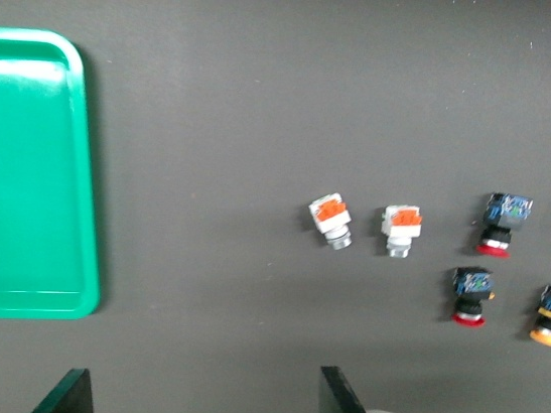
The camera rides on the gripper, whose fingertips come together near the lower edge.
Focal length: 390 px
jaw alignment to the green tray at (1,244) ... 283 mm to the left, 36 mm up
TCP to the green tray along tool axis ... 332 mm
